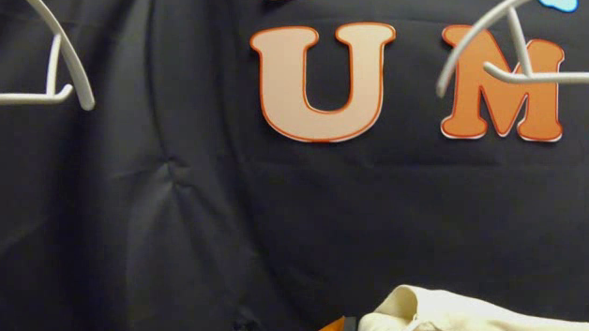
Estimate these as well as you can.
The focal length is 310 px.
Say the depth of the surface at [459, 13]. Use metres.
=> around 0.523 m
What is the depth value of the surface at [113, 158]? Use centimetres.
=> around 52.6 cm
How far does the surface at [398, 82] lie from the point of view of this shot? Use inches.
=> around 22.2 in
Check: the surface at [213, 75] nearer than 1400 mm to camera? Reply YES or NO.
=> YES
